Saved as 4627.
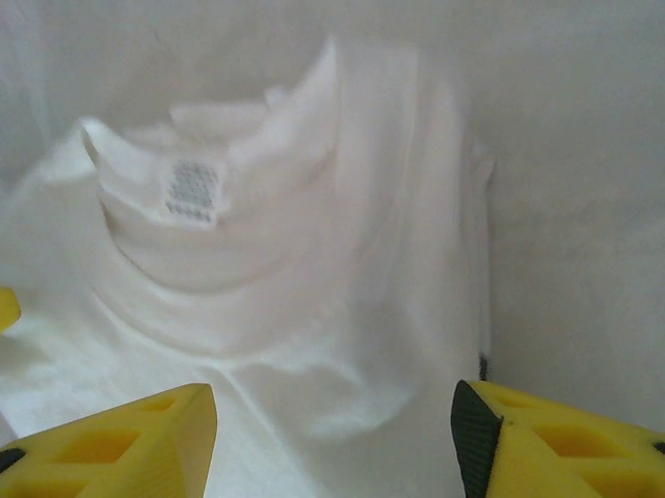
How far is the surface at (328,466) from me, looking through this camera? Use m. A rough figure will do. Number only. 0.15
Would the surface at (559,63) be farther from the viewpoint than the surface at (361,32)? nope
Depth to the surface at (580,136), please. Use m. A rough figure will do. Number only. 0.14
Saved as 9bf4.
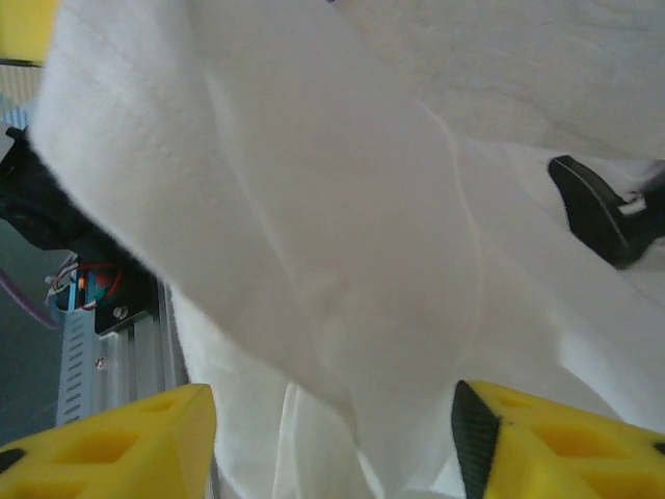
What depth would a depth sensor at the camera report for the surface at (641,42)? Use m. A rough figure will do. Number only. 0.35
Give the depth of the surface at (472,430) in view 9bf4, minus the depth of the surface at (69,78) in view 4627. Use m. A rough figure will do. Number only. -0.19
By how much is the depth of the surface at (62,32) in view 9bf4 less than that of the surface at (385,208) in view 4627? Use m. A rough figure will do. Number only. 0.08
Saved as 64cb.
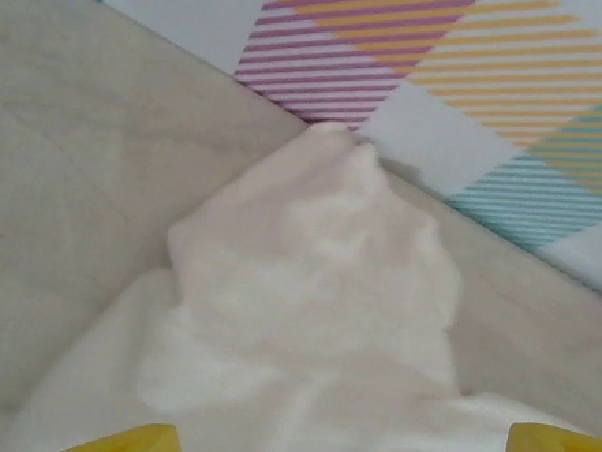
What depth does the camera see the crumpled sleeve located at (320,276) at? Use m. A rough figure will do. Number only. 0.33
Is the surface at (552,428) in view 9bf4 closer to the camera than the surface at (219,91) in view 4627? yep
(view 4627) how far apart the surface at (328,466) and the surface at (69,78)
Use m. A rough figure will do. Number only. 0.29
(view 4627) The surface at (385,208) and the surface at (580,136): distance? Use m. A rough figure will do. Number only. 0.07
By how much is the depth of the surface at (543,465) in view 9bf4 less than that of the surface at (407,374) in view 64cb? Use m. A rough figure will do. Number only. 0.28
